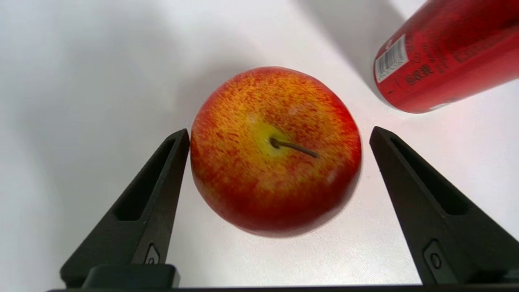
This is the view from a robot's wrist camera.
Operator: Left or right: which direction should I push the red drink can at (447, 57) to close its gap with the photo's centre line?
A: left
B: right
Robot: A
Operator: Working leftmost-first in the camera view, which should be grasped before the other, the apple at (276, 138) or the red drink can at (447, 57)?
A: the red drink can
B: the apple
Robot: B
